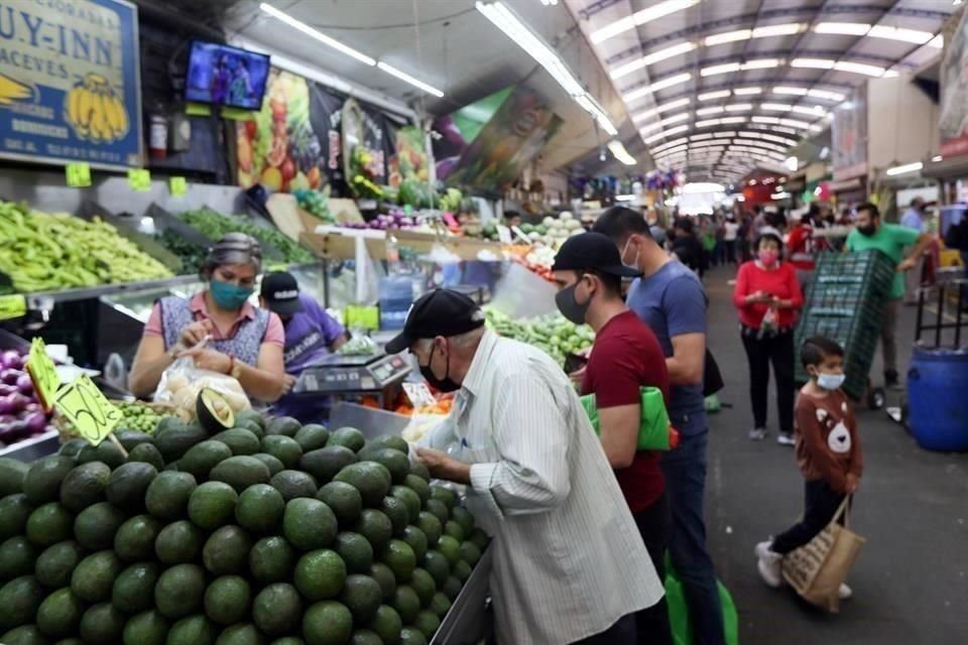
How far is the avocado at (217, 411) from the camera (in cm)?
162.2
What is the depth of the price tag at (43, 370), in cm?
152.9
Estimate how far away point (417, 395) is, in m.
3.219
